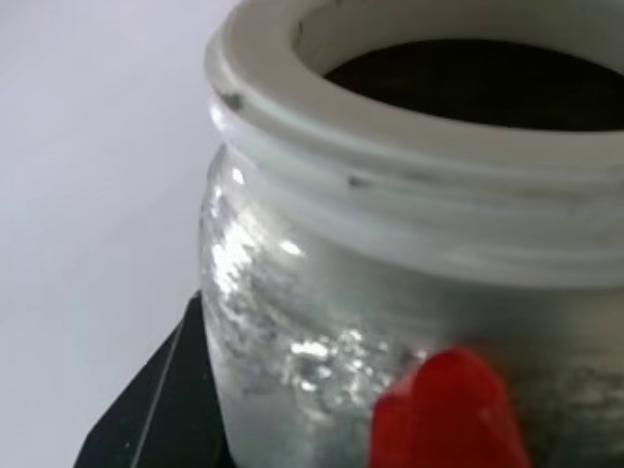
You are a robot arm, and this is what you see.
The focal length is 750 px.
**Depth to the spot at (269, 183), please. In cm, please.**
5.4 centimetres

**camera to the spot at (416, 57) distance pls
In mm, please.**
68 millimetres

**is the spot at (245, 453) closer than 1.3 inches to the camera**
nope

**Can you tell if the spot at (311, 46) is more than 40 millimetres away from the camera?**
yep

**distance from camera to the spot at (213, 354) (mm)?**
64 millimetres

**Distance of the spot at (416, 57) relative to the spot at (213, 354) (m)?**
0.032 metres

